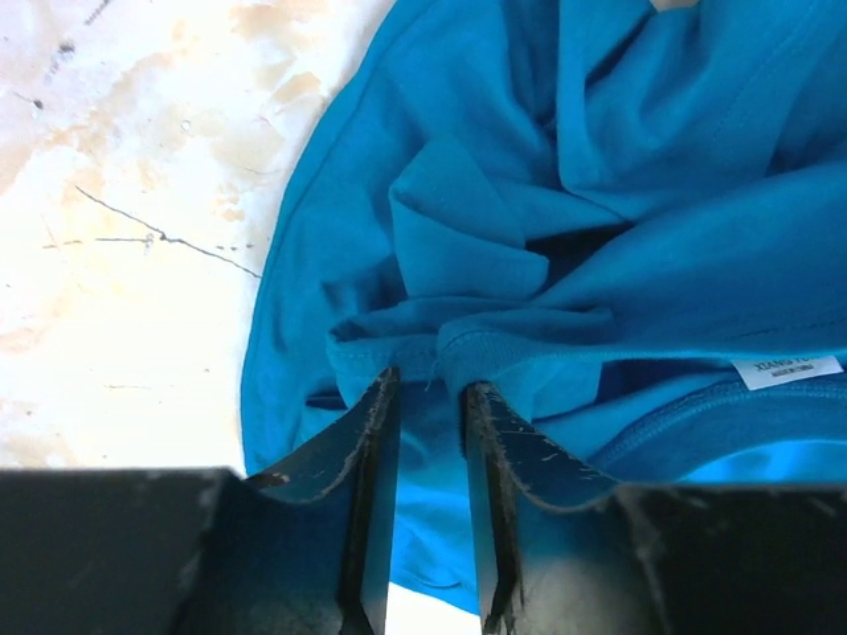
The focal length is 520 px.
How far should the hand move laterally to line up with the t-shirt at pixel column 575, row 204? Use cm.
Looks like 4.3 cm to the right.

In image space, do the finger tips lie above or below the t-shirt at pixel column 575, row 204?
In the image, the finger tips are below the t-shirt at pixel column 575, row 204.

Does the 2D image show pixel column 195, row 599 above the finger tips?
No.

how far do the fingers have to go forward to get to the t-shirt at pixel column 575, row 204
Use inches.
1.9 in ahead.

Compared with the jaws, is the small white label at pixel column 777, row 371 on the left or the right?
Looks like right.

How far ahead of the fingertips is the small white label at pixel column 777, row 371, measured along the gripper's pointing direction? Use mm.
14 mm more.

